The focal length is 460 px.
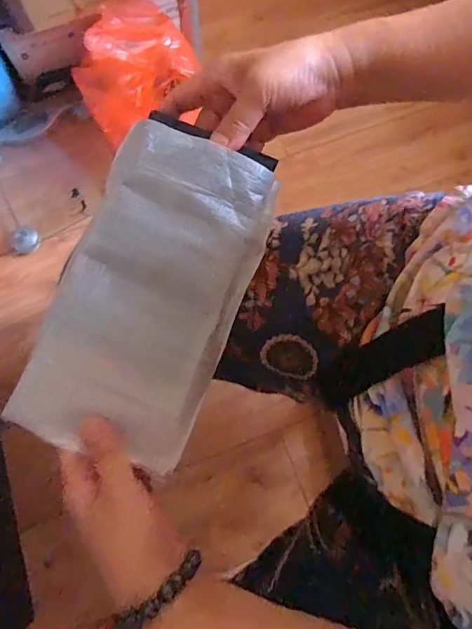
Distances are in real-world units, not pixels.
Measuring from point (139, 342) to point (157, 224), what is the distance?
0.09 metres

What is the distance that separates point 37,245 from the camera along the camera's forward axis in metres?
0.85

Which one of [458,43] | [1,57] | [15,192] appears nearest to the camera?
[458,43]

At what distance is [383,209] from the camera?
40.4 cm

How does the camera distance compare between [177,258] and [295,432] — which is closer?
[177,258]

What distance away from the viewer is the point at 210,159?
0.32 m

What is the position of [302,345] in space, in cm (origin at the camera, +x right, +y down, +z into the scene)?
(5.4, 2.1, 39.1)

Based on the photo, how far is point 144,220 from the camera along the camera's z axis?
323 mm

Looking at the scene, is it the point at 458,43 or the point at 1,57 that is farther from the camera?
the point at 1,57

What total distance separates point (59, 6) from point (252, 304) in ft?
2.30

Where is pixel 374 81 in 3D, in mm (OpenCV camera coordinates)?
(102, -176, 325)

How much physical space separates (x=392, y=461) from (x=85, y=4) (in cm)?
83.2

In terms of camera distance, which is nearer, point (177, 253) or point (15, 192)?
point (177, 253)

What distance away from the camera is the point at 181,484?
30.10 inches

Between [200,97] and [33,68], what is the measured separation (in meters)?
0.72

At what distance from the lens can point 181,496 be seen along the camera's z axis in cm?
75.4

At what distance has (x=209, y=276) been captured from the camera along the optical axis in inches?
13.19

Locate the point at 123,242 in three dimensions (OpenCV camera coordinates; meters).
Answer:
(-0.081, -0.055, 0.323)

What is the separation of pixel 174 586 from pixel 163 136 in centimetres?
29.1

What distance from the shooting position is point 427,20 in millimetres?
303

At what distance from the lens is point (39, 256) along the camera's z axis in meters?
0.85

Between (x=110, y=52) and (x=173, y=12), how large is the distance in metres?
0.18

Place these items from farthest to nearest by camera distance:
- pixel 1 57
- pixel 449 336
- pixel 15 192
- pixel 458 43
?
1. pixel 15 192
2. pixel 1 57
3. pixel 458 43
4. pixel 449 336
